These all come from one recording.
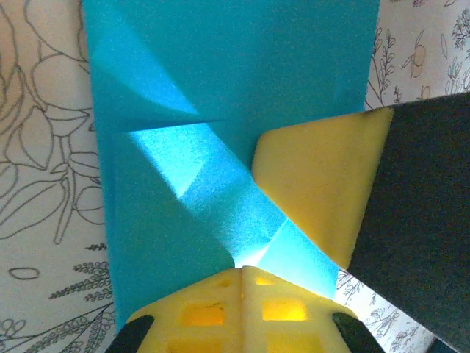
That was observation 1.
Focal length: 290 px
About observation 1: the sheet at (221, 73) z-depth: 7.6 cm
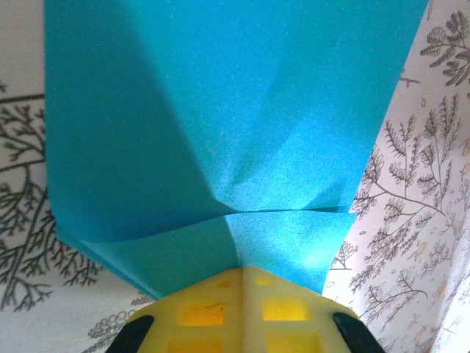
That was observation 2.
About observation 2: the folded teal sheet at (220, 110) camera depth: 6.8 cm
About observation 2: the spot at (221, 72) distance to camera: 6.5 cm
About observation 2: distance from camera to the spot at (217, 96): 6.7 cm
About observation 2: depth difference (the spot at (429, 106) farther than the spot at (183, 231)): 4.8 cm
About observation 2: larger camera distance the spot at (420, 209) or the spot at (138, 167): the spot at (420, 209)
